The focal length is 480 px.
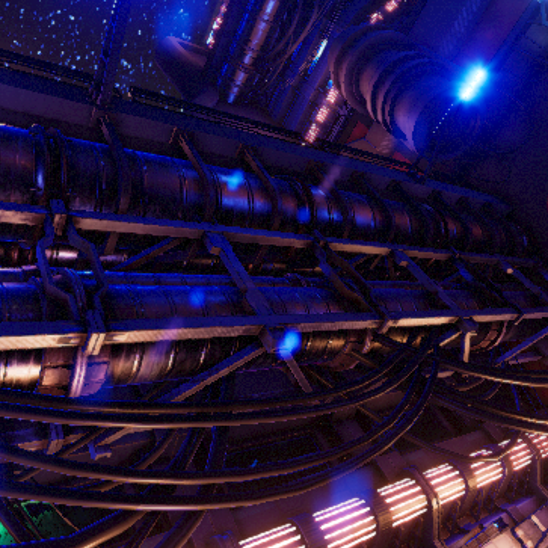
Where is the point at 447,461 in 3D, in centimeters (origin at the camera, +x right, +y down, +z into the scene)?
(421, 452, 1216)

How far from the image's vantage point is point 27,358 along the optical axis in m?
5.27

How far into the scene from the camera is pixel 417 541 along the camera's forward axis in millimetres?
10661

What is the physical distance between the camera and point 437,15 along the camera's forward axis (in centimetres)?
2164

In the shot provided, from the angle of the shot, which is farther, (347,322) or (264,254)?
(264,254)

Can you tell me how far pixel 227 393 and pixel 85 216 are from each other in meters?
3.18

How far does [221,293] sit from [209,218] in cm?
162

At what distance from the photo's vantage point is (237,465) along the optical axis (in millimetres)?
10736

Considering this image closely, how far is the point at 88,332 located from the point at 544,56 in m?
18.1

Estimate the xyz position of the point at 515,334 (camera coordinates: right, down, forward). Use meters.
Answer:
(6.27, 1.53, 12.90)

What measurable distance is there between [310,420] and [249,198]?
6.19m

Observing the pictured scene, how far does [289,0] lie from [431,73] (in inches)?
1062

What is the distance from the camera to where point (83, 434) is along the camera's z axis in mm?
6373

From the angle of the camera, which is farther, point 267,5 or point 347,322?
point 267,5

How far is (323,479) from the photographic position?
586 cm

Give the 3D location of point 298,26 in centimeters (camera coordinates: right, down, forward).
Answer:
(208, -2177, 4135)

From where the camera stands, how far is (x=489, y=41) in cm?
2036

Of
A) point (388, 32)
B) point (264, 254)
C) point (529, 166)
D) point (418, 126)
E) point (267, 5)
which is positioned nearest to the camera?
point (264, 254)

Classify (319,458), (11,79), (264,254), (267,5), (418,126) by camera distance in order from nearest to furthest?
(319,458)
(11,79)
(264,254)
(418,126)
(267,5)

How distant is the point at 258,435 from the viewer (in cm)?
1135

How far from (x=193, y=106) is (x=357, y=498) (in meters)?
9.07

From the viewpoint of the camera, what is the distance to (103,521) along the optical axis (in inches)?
195

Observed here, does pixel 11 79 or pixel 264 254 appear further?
pixel 264 254
